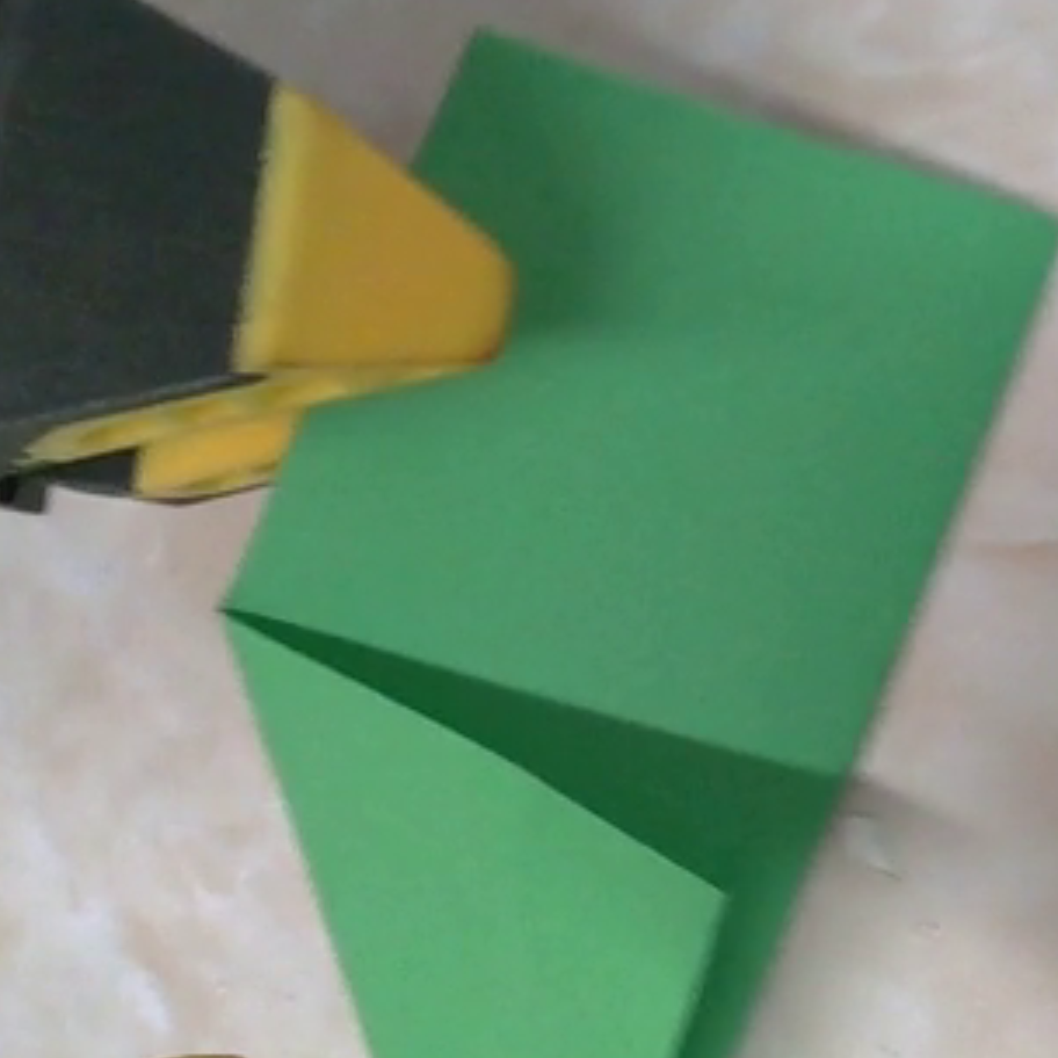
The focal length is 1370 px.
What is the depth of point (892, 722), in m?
0.194
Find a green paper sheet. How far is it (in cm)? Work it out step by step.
Pixel: (572, 603)
Edges: (235, 594), (821, 835)
Apparent size = sqrt((821 - 235)**2 + (835 - 594)**2) = 634 px
Physical size ~ 9.5 cm
Depth = focal length * physical size / apparent size = 1370 * 9.5 / 634 = 20.5 cm
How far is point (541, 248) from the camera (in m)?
0.210
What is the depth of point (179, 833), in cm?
25.7
